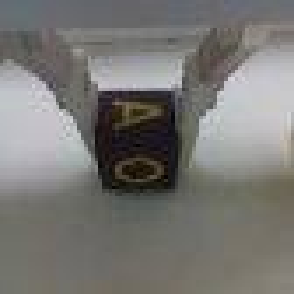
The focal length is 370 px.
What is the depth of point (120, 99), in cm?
16.7
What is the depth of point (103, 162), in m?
0.166
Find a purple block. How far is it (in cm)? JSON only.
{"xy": [141, 148], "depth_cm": 15.8}
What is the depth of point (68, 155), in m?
0.191
